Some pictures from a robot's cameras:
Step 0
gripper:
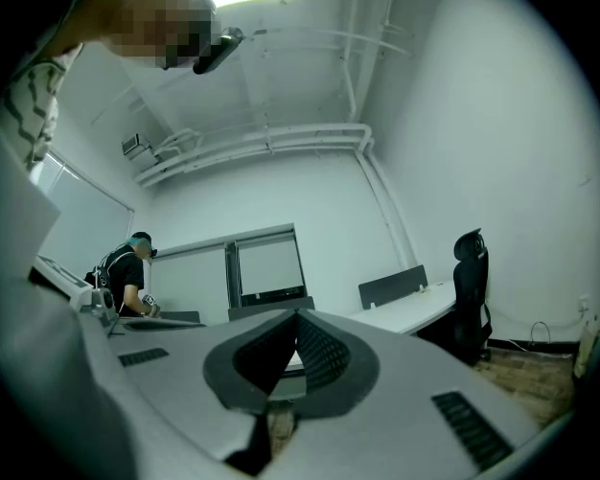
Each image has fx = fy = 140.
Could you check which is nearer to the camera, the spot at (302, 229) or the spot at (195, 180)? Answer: spot at (302, 229)
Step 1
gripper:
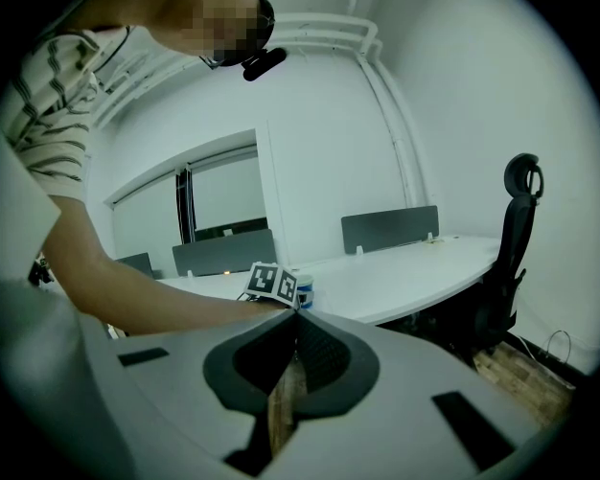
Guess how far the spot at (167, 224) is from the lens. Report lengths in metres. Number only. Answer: 1.06
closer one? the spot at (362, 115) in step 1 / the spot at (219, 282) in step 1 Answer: spot at (219, 282) in step 1
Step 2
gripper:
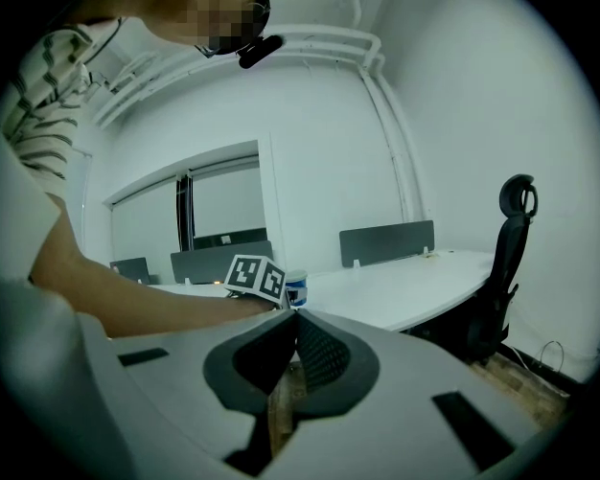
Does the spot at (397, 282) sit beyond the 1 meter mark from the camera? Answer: No
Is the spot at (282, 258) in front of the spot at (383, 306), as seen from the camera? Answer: No
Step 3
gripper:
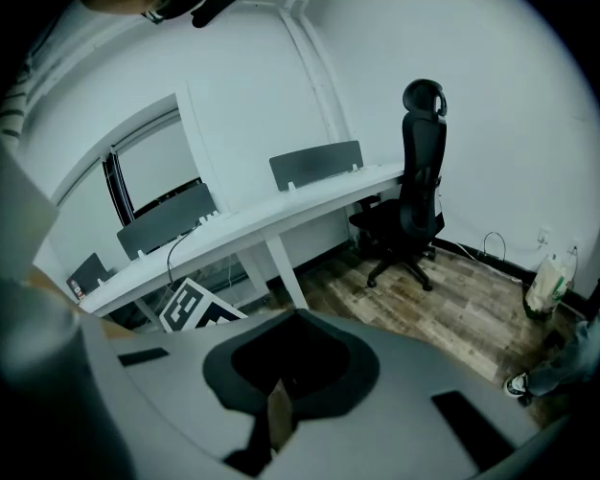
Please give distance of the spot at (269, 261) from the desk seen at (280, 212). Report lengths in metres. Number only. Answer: 0.83
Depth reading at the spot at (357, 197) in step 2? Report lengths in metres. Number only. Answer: 1.00
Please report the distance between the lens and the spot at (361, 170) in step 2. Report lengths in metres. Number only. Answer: 0.99
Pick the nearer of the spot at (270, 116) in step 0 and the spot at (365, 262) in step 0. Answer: spot at (365, 262) in step 0
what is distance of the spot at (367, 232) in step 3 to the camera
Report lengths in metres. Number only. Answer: 1.42
